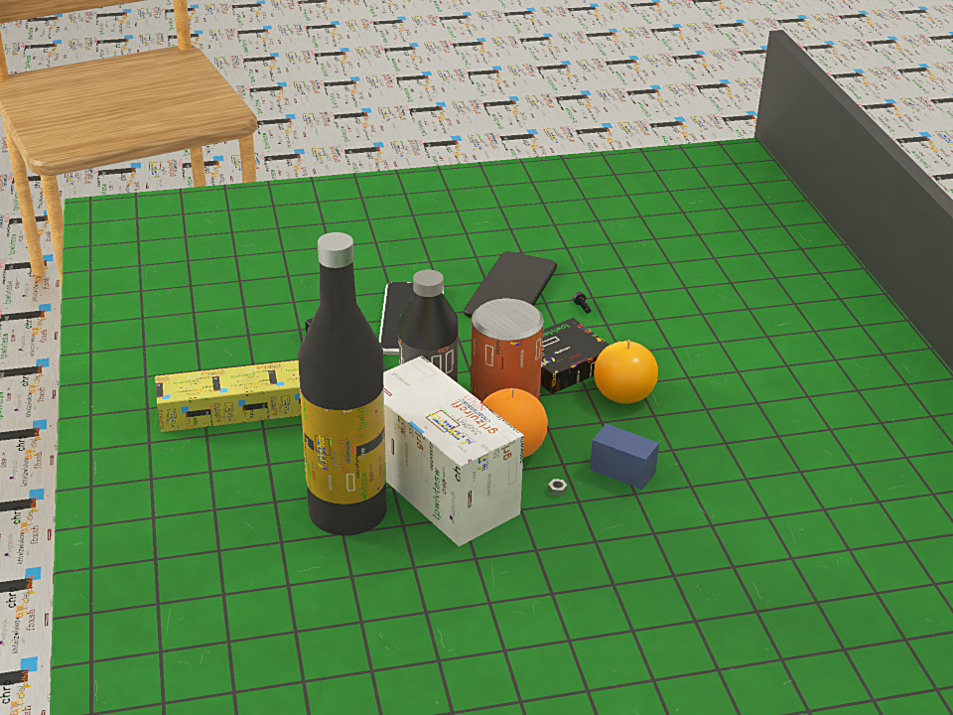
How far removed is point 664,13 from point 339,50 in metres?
1.036

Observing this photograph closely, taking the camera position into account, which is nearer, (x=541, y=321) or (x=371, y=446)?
(x=371, y=446)

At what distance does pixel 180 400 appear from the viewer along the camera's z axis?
4.749ft

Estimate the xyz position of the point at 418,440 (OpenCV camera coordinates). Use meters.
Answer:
(-0.054, 0.077, 1.322)

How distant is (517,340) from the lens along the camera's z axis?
142.9cm

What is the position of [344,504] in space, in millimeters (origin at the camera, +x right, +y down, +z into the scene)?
(-123, 137, 1321)

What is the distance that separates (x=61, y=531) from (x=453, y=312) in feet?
1.425

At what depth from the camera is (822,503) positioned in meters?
1.393

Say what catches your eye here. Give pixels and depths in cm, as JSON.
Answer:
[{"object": "phone", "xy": [513, 280], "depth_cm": 170.0}, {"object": "box", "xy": [450, 452], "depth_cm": 129.2}]

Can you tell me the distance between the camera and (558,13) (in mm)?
4388

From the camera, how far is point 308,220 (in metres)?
1.822

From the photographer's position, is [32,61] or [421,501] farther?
[32,61]

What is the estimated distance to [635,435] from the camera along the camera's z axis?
141.3 centimetres

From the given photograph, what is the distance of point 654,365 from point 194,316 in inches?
21.15

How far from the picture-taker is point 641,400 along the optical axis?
152.4 centimetres

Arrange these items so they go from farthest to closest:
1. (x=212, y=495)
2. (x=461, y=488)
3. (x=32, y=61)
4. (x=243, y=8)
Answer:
(x=243, y=8) → (x=32, y=61) → (x=212, y=495) → (x=461, y=488)

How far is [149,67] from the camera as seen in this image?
291.5cm

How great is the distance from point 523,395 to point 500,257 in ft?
1.186
